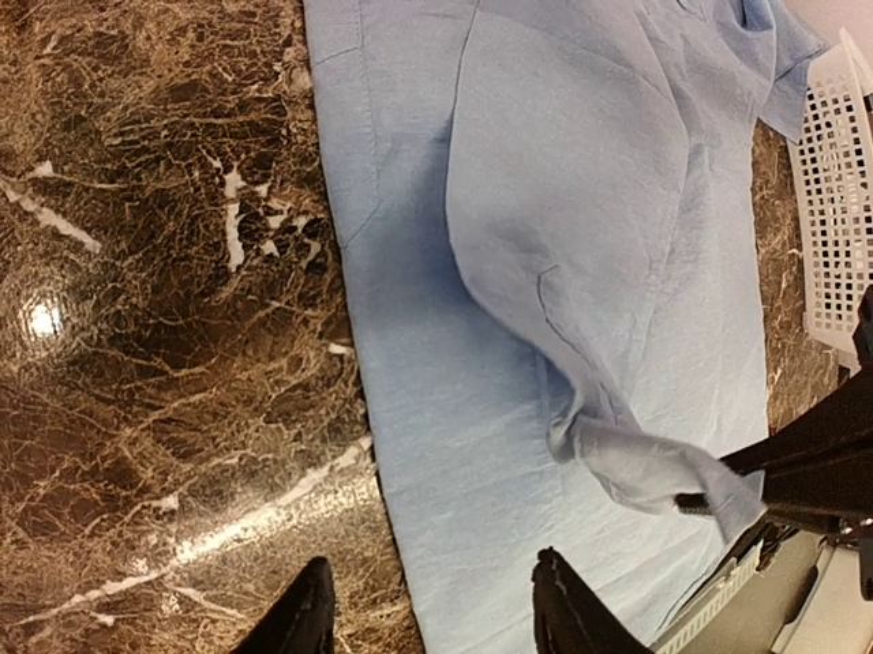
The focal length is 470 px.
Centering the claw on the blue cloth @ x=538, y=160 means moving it 2 inches right and 3 inches up.
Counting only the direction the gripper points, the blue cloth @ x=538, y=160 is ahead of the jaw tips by 7 inches.
